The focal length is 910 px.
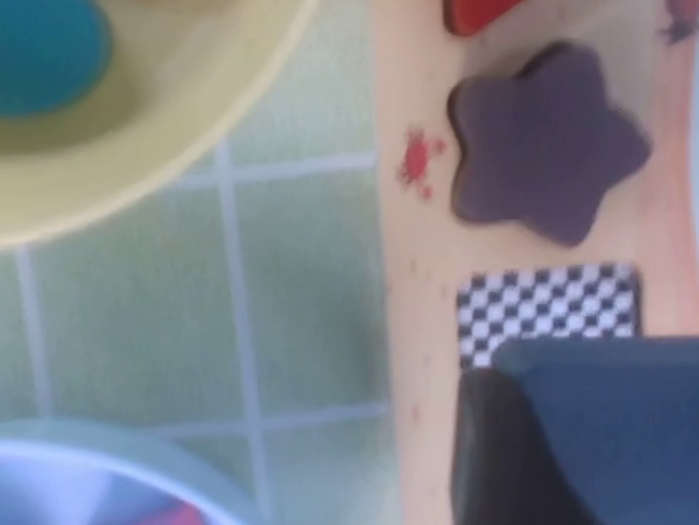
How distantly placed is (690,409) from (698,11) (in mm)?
88

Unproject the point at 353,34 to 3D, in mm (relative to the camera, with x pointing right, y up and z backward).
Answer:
(1, 43, -171)

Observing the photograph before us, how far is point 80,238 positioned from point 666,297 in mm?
113

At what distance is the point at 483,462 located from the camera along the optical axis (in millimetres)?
88

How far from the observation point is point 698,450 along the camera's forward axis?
115mm

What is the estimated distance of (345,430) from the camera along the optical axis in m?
0.183

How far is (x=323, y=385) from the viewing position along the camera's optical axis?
0.596 ft

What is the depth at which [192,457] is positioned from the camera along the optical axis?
180 mm

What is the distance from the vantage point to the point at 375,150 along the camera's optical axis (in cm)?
17.4

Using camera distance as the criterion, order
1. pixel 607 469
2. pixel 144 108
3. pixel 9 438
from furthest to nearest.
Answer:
pixel 144 108, pixel 9 438, pixel 607 469

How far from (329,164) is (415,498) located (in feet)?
0.228

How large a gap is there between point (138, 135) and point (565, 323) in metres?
0.087

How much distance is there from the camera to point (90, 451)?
0.138 meters

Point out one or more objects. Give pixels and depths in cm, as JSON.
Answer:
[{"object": "dark maroon star", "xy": [546, 144], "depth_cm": 17.0}]

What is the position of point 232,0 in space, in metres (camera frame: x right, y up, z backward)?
(-0.021, 0.047, -0.162)

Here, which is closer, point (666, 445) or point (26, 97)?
point (666, 445)

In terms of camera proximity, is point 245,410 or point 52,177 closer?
point 52,177

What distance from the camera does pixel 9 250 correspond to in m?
0.174
